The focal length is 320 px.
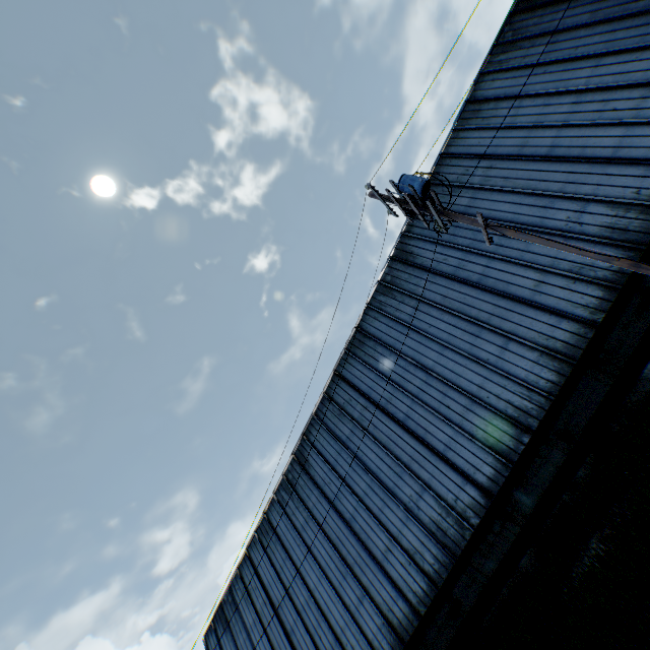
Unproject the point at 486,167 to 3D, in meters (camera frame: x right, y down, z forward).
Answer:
(7.59, -7.40, 15.22)

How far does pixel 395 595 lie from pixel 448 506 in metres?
4.70

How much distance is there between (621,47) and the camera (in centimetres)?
1253

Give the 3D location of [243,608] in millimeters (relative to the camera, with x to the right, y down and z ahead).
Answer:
(-4972, 17264, 19766)

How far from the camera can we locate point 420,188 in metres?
9.27

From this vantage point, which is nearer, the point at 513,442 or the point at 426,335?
the point at 513,442

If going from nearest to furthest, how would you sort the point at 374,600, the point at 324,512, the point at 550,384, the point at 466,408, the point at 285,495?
the point at 550,384 → the point at 466,408 → the point at 374,600 → the point at 324,512 → the point at 285,495

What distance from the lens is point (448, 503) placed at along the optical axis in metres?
13.2

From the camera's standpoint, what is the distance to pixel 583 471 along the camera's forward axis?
10.6 metres

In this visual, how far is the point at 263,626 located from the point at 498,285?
2206 centimetres

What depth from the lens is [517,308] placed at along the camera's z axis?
13.0 meters

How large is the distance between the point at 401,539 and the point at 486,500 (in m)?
4.33

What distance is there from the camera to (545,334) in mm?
12164

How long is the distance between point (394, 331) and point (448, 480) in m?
7.09

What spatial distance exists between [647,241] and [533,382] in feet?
19.3

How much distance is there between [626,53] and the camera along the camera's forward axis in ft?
40.6

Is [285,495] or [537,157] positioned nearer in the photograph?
[537,157]

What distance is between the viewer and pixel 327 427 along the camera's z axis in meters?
18.4

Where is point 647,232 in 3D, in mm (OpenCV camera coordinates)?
(10744, -3096, 10828)

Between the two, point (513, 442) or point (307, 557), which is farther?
point (307, 557)

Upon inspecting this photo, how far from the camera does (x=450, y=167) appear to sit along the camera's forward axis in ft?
54.3

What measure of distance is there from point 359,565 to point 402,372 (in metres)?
9.26

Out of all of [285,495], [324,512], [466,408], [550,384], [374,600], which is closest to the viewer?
[550,384]
